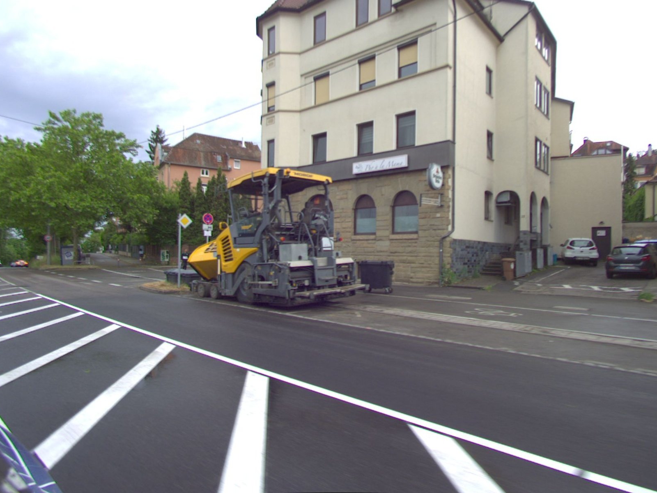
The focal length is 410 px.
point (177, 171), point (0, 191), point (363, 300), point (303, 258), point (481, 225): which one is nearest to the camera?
point (303, 258)

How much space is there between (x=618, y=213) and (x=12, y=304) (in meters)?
31.2

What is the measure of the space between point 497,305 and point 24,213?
36034 millimetres

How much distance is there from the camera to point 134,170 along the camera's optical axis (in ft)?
126

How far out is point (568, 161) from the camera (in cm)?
2723

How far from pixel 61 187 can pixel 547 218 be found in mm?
34376

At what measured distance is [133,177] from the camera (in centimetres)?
3820

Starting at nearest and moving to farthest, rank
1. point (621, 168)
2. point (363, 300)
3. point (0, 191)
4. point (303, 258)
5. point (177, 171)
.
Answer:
point (303, 258), point (363, 300), point (621, 168), point (0, 191), point (177, 171)

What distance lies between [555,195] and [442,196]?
15.0 meters

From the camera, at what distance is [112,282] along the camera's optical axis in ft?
70.5

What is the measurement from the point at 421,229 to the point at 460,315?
326 inches

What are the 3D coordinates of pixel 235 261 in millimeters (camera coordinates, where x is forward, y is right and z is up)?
(12529, -2815, -425)

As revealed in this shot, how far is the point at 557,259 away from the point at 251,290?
19455mm

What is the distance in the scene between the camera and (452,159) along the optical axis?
55.7 feet

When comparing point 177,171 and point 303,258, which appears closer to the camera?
point 303,258

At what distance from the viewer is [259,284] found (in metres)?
11.4

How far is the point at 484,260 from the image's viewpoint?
19.9 meters

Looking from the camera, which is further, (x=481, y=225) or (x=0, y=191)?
(x=0, y=191)

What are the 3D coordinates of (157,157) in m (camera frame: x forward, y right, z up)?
(58.53, -24.08, 12.25)

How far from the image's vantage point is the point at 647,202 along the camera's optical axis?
3608 centimetres

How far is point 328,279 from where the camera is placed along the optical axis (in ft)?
37.7

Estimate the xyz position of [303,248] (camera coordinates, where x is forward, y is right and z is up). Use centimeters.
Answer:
(1121, -67, -6)
